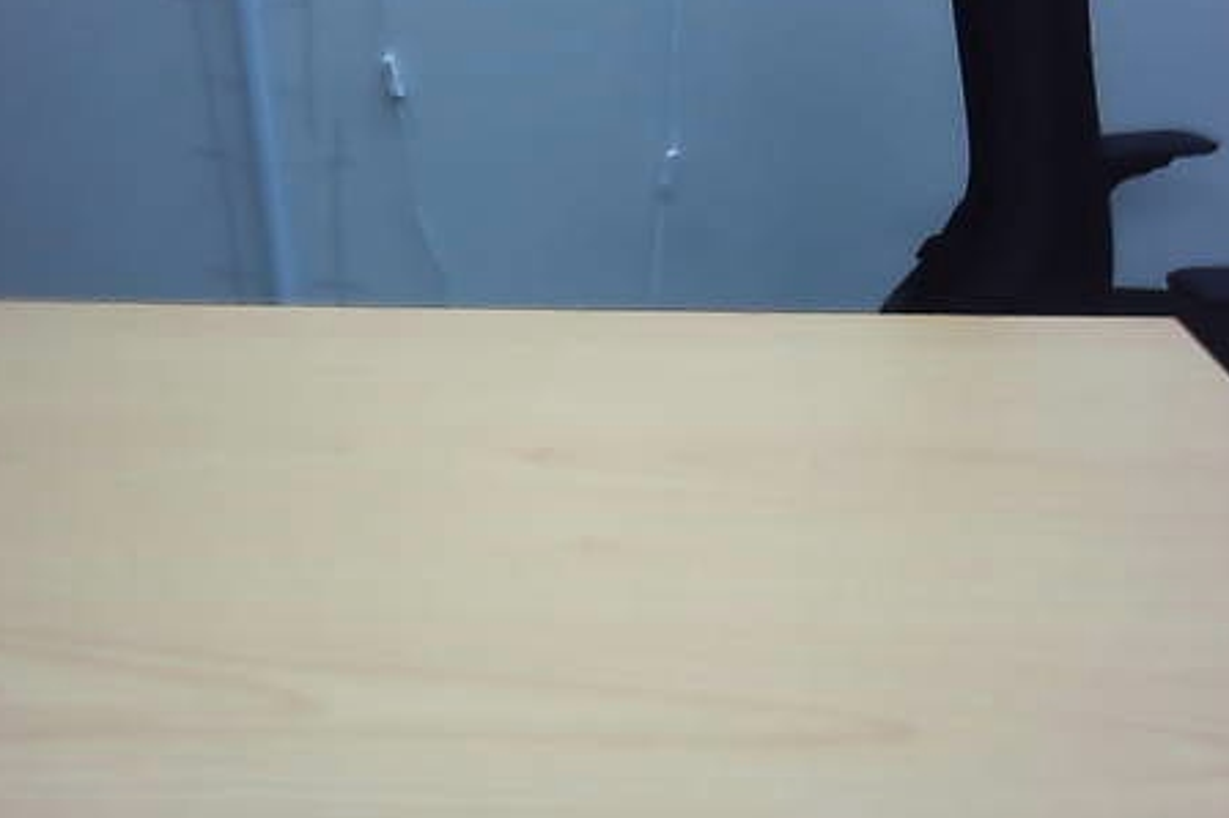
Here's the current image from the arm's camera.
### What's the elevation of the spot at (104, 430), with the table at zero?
It's 0.0 cm up.

